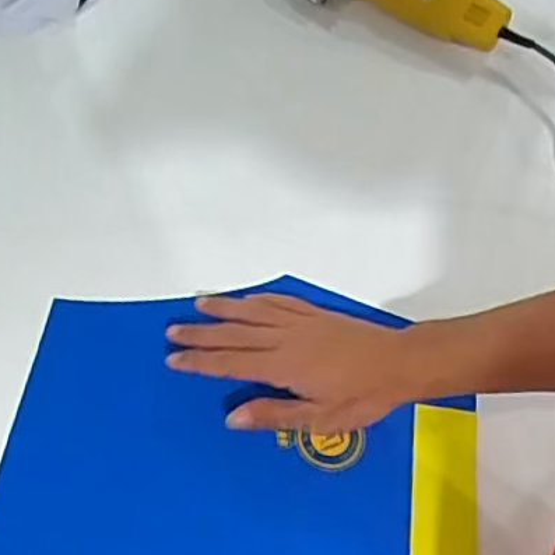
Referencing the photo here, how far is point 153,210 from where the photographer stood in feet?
2.247

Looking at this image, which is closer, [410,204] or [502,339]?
[502,339]

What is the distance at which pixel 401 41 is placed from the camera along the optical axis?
0.827 m

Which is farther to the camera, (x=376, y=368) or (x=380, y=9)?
(x=380, y=9)

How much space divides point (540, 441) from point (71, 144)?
47.6 centimetres

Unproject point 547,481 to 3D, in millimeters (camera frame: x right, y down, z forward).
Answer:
(192, 146, 573)

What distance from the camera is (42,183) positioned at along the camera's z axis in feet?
2.290

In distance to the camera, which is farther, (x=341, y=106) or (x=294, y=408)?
(x=341, y=106)

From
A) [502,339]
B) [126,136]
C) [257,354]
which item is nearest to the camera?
[502,339]

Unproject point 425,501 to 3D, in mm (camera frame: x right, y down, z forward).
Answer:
(105, 159, 567)

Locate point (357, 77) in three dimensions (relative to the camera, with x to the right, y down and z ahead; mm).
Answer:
(81, -205, 807)

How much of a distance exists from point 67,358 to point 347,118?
1.161 ft

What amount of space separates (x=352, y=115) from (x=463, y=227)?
0.159 meters

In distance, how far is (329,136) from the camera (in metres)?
0.746

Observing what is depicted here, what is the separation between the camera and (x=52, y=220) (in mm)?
674

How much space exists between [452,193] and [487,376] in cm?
24.9

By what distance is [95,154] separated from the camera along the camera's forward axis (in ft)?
2.316

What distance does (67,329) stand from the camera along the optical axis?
629 millimetres

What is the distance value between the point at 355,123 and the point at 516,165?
15.5cm

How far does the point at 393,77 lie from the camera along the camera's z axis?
80.8cm

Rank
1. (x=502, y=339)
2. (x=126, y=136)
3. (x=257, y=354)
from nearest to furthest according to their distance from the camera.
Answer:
(x=502, y=339)
(x=257, y=354)
(x=126, y=136)

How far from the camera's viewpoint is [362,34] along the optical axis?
83.0 centimetres

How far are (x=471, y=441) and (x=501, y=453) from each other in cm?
2.2
